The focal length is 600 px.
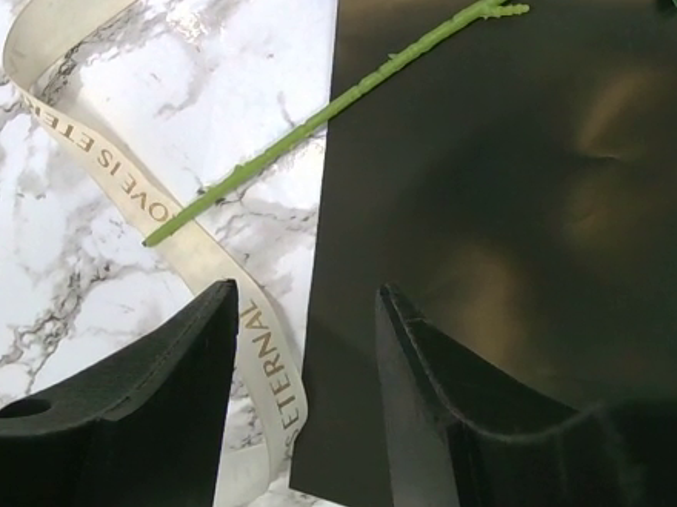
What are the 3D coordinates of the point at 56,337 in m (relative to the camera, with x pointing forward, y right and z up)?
(0.309, -0.145, -0.043)

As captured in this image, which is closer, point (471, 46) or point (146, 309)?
point (471, 46)

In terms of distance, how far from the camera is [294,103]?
24.1 centimetres

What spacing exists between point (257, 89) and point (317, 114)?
0.03 meters

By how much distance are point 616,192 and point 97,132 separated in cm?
21.5

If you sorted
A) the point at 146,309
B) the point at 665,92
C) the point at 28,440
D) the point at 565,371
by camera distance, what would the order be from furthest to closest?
the point at 146,309 > the point at 565,371 > the point at 665,92 > the point at 28,440

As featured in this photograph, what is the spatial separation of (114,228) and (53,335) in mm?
74

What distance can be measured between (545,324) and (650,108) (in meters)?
0.09

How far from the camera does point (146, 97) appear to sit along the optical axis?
10.13 inches

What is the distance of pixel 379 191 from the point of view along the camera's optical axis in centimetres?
24.1

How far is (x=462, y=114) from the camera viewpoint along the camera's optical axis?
223 mm

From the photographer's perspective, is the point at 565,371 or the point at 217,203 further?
the point at 217,203

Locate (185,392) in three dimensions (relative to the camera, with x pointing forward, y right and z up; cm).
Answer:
(9.5, -2.4, -2.2)

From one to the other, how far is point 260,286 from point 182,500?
176 millimetres

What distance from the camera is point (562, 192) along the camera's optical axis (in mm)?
222

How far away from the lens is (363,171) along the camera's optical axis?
0.787 ft

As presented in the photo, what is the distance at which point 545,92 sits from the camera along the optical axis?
213mm

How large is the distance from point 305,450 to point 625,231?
0.557ft

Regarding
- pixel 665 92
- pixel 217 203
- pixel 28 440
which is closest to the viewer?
pixel 28 440

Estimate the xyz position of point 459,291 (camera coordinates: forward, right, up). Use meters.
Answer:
(0.243, 0.048, -0.015)

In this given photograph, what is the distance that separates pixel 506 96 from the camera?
21.7cm

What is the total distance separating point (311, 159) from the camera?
0.805 feet

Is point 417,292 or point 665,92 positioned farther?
point 417,292
